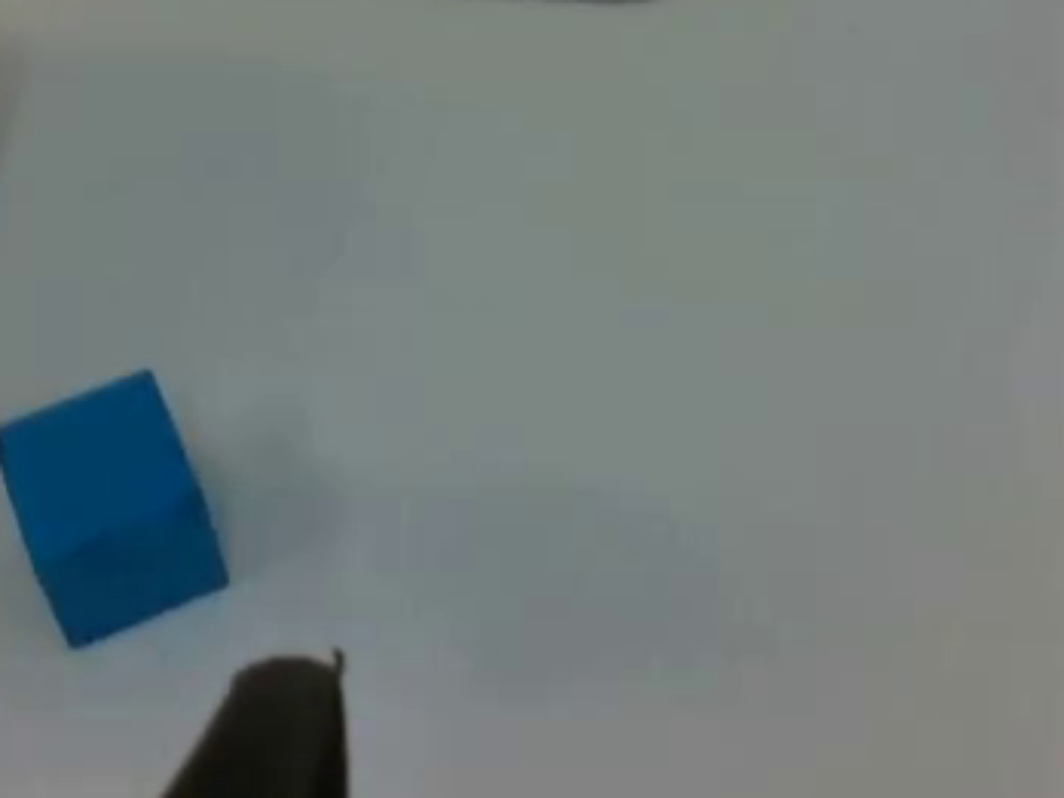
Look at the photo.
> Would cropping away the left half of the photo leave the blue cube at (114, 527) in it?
no
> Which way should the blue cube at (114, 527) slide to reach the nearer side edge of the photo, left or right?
left
